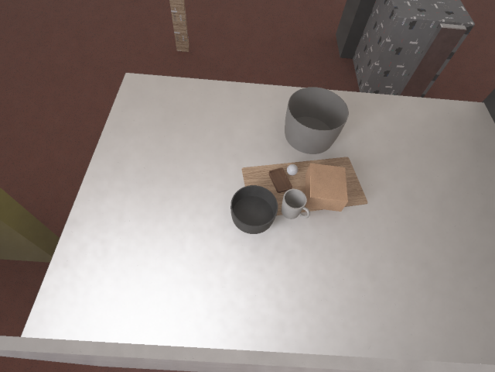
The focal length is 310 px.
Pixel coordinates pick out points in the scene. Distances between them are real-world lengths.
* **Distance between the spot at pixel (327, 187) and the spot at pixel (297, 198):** 112 millimeters
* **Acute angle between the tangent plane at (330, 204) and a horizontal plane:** 90°
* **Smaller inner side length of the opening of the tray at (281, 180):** 53 millimeters
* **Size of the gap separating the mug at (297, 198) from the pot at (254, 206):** 18 millimeters
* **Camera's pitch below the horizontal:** 58°
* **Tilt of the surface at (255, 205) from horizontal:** 0°
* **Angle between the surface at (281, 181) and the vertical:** 89°
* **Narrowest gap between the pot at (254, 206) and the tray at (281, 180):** 54 millimeters
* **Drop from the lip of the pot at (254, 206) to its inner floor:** 64 millimeters
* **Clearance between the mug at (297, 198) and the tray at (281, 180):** 47 millimeters
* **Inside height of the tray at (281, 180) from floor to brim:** 9 millimeters
